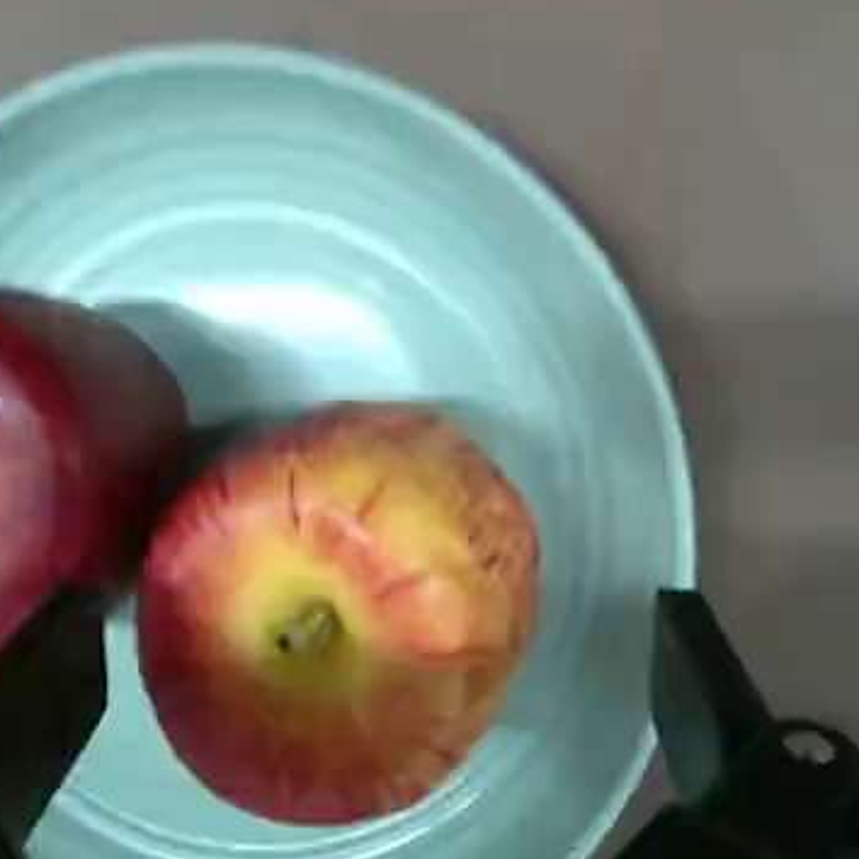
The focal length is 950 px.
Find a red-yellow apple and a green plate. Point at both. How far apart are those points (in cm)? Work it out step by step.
Red-yellow apple: pixel (340, 588), depth: about 15.0 cm
Green plate: pixel (309, 234), depth: about 21.0 cm
Gap across the image: about 6.2 cm
Depth gap = 21.0 - 15.0 = 6.0 cm
Total distance = sqrt(gap across the image^2 + depth gap^2) = sqrt(6.2^2 + 6.0^2) = 8.6 cm
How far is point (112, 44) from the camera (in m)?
0.232
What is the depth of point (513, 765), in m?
0.198
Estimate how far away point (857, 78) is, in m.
0.205
